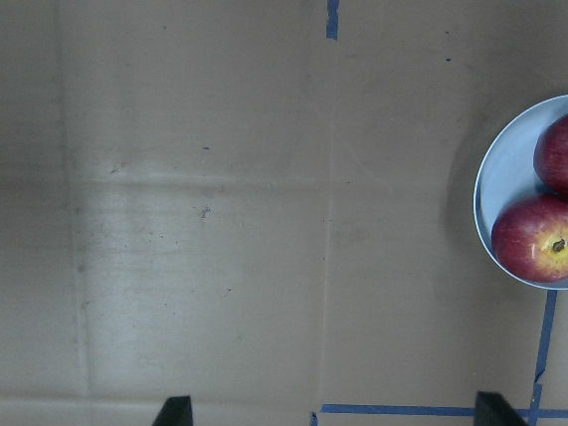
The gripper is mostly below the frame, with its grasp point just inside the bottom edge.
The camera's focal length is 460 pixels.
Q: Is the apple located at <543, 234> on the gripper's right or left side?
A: right
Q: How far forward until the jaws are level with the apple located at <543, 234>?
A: 23.2 centimetres
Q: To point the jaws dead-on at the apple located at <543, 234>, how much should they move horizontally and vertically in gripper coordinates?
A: right by 19.6 centimetres, up by 4.1 centimetres
